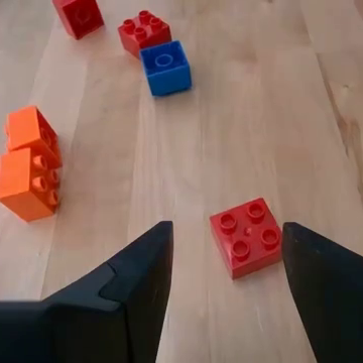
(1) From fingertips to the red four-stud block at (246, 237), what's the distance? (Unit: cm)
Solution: ~6.2 centimeters
